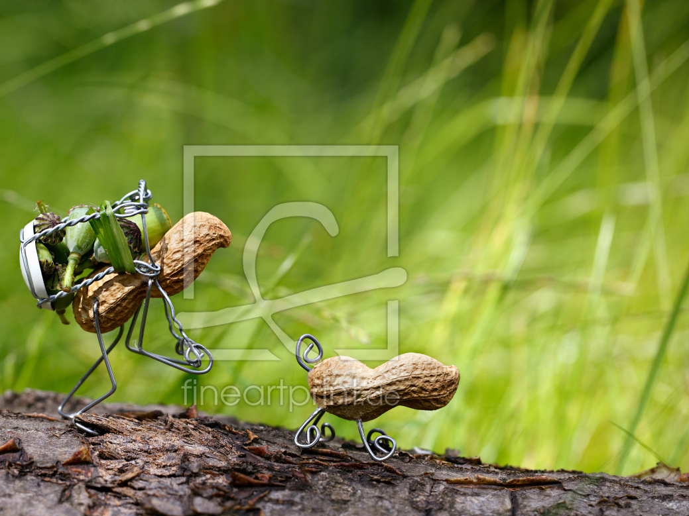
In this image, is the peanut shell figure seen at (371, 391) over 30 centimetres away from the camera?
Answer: no
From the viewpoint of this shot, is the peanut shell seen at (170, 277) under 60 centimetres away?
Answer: yes
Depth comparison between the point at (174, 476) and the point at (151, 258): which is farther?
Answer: point at (151, 258)
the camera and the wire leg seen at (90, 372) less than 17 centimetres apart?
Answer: no
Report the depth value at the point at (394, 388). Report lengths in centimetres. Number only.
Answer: 21.8
